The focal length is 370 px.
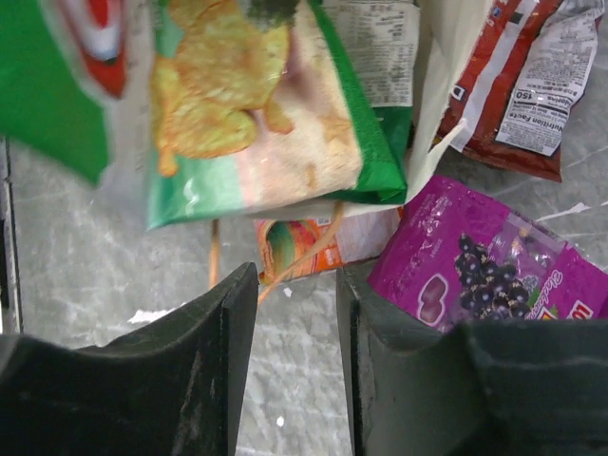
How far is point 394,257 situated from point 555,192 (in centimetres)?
18.6

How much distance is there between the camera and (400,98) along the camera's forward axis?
228mm

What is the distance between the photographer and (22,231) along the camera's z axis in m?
0.371

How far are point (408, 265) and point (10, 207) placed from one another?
39.5 cm

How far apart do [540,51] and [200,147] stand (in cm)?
31.2

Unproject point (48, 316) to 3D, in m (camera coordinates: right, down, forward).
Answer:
(-0.251, 0.087, 0.353)

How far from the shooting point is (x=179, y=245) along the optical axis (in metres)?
0.359

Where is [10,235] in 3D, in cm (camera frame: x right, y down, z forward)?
(-30.2, 1.0, 37.1)

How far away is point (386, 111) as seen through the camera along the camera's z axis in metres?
0.227

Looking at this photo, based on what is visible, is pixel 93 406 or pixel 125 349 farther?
pixel 125 349

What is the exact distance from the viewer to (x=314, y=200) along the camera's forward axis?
205 mm

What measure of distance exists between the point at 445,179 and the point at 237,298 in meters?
0.240

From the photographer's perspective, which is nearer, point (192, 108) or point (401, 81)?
point (192, 108)

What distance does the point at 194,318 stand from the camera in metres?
0.088

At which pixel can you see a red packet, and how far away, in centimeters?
(514, 82), 31.7 centimeters

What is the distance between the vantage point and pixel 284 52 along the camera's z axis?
0.682 ft

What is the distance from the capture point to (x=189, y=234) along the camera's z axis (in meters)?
0.361

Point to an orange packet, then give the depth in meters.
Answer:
(331, 255), 0.328 meters

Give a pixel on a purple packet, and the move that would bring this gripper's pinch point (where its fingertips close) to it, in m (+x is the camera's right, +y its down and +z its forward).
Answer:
(479, 261), offset (0.134, 0.012, 0.141)

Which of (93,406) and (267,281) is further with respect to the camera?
(267,281)
